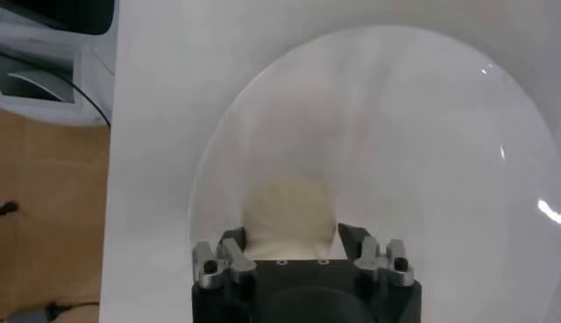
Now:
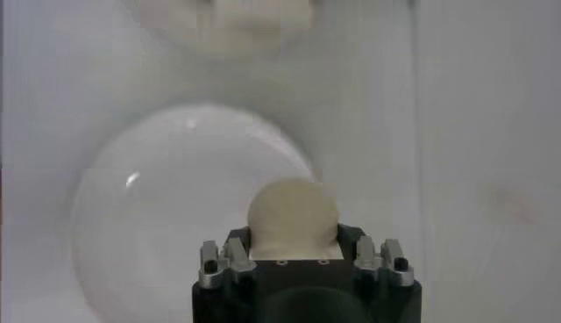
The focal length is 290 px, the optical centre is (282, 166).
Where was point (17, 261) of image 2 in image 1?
[120, 236]
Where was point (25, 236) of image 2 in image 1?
[132, 205]
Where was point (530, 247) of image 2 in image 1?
out of view
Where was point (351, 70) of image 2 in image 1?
out of view
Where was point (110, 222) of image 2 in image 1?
[241, 203]
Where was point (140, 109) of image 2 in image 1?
[297, 36]
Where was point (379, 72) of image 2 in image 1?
out of view
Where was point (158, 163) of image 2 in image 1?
[316, 123]
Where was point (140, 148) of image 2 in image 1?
[296, 96]
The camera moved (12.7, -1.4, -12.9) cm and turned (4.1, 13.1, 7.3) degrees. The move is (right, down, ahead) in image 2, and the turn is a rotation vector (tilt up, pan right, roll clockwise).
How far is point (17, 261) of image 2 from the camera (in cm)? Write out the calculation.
In image 1: (120, 236)
Lens distortion: small
Without the rotation = (120, 236) rotated by (-4.1, -13.1, -7.3) degrees = (27, 302)
Shift in y = 302 - 261 = 41 px
Pixels from centre = 302 - 166 = 136 px
Depth = (focal length * move down - pixels from centre * move ahead) / shift = (290 * (-1.4) - 136 * (-12.9)) / 41 = (-406 - (-1754.4)) / 41 = 1348.4 / 41 = 32.9 cm
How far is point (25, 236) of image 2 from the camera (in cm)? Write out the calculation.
In image 1: (132, 205)
Lens distortion: small
Without the rotation = (132, 205) rotated by (-4.1, -13.1, -7.3) degrees = (41, 262)
Shift in y = 262 - 236 = 26 px
Pixels from centre = 262 - 166 = 96 px
Depth = (focal length * move down - pixels from centre * move ahead) / shift = (290 * (-1.4) - 96 * (-12.9)) / 26 = (-406 - (-1238.4)) / 26 = 832.4 / 26 = 32.0 cm
